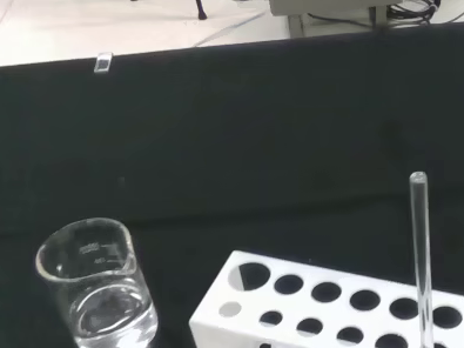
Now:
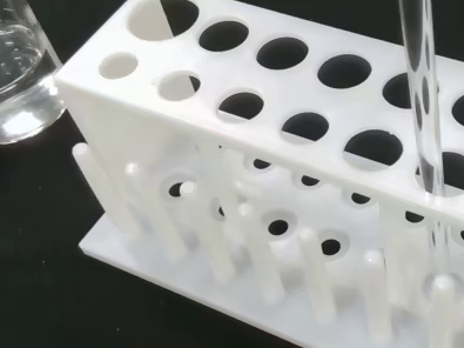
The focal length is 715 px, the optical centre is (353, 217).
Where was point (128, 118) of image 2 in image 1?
[234, 339]
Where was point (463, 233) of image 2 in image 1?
out of view
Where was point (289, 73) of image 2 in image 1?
[333, 304]
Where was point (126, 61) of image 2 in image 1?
[234, 306]
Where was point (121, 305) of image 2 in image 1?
out of view
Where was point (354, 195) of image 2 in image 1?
out of view
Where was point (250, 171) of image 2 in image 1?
out of view
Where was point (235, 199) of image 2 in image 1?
out of view
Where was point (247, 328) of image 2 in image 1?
out of view
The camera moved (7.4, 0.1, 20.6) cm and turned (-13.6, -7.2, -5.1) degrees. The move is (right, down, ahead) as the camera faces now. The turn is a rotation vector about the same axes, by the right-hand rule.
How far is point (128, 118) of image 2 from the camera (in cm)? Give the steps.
Match in image 1: (234, 339)
Lens distortion: small
With the camera's turn undone = (234, 339) rotated by (13.6, 7.2, 5.1) degrees = (323, 161)
Parallax in x = 323 − 128 = 195 px
Pixels from centre = 323 − 353 = -30 px
Depth = (focal length × move right − pixels from centre × move ahead) / parallax = (715 × 7.4 − (-30) × 20.6) / 195 = (5291 − (-618)) / 195 = 5909 / 195 = 30.3 cm
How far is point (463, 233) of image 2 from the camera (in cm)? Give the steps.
Match in image 1: out of view, so can't triangulate
Depth ≈ 32.5 cm
